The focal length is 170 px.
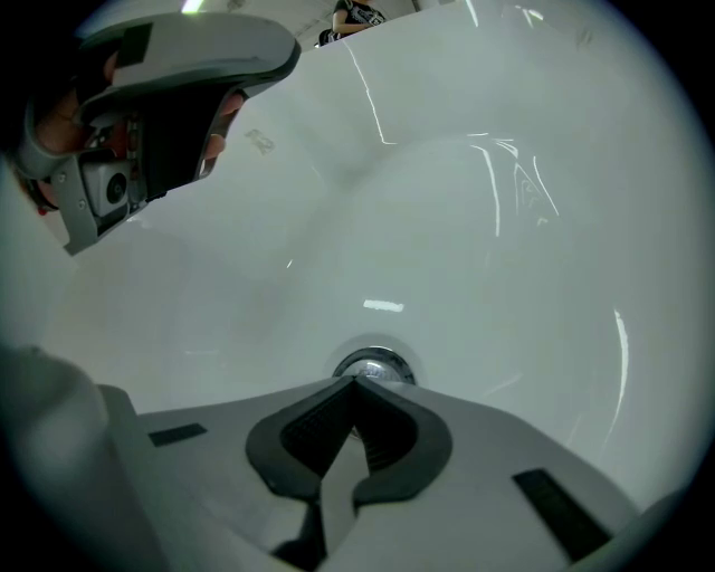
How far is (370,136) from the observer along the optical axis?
16.61 inches

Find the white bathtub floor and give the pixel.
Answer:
(468,268)

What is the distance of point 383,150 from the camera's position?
1.409ft

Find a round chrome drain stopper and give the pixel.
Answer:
(373, 365)

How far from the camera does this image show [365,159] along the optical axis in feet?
1.374
